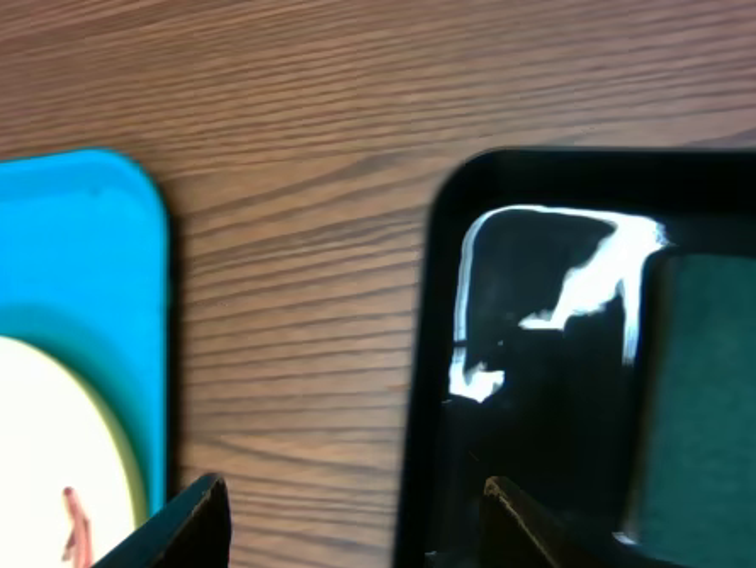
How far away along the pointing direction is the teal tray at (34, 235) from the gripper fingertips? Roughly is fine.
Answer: 20 cm.
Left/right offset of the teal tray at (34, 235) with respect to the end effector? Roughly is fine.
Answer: Left: 16 cm.
